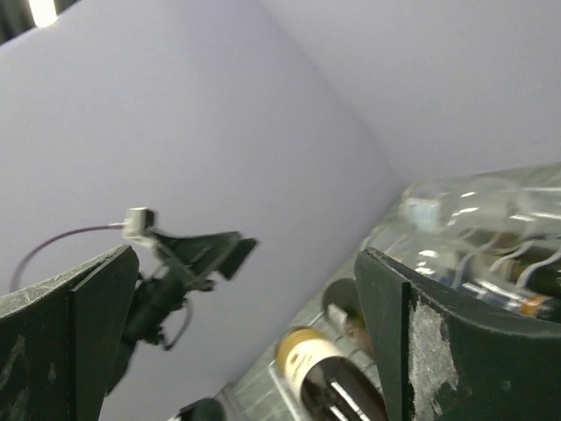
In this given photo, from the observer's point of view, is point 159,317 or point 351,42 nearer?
point 159,317

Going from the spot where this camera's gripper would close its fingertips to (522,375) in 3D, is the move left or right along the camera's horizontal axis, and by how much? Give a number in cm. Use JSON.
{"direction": "right", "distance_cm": 4.9}

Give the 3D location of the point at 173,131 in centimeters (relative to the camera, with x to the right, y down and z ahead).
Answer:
(-24.7, -18.4, 86.6)

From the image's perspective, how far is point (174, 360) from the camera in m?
0.835

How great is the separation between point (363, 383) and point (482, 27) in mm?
590

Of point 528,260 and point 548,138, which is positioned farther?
point 548,138

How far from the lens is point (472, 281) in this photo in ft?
1.257

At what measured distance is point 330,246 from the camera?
39.43 inches

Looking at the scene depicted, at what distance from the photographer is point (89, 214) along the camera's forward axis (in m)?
0.786

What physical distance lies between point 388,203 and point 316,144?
0.272m

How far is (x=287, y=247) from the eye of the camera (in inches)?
37.56

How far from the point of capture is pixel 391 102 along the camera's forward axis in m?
0.903

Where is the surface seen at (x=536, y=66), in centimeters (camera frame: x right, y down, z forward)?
(40.4, -22.9, 61.8)

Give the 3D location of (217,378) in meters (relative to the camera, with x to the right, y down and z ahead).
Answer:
(-0.145, 0.386, 0.867)

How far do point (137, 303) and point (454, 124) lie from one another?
27.88 inches

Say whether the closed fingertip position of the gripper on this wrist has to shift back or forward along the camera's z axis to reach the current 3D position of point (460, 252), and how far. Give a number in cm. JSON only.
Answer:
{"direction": "forward", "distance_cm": 26.9}

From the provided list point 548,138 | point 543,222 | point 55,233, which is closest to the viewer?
point 543,222

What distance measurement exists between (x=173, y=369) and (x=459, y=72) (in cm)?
84.4

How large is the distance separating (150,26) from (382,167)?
2.288 feet

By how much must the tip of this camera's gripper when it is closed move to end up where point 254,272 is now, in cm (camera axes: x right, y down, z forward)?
(-5.0, 13.1, 76.8)

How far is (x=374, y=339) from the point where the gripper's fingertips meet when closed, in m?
0.055

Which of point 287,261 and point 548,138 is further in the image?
point 287,261

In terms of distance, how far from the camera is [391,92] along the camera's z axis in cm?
88.2

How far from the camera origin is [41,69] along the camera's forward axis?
2.517 feet

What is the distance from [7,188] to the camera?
0.730 meters

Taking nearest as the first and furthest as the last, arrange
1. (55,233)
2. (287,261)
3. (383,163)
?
(55,233)
(287,261)
(383,163)

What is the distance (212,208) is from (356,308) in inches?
20.55
